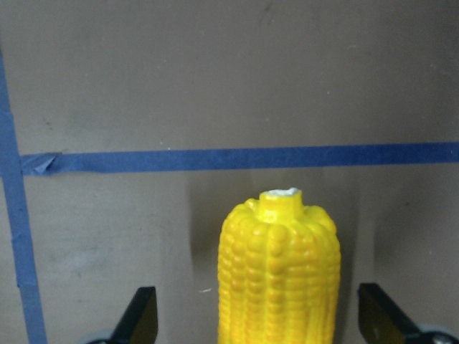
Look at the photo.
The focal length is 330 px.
[request] Where do I need to move, side to side and up and down, to be pointing at the corn?
[reply] right by 0.6 cm, up by 3.1 cm
